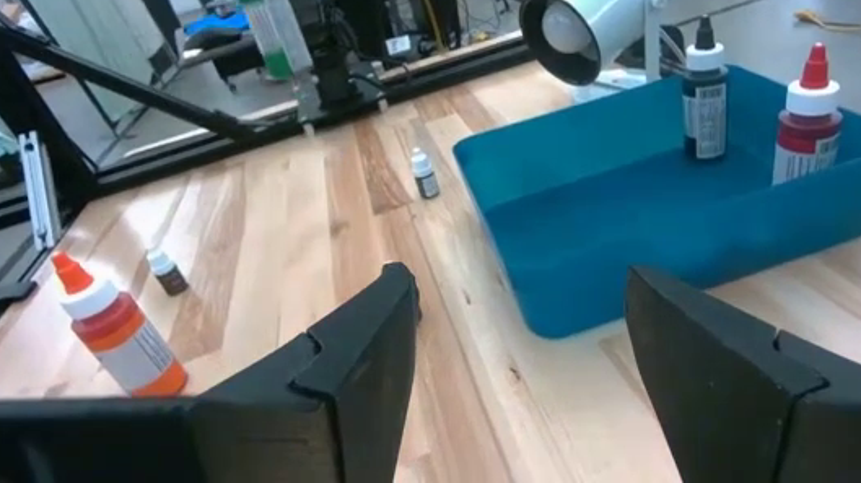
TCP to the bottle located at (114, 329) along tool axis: 0.172 m.
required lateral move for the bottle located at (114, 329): Left.
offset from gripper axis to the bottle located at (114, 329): Left 0.229 m, down 0.133 m.
